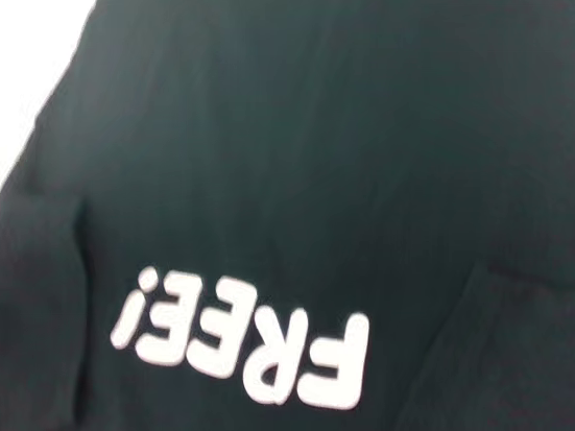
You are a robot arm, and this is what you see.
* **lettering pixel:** <232, 329>
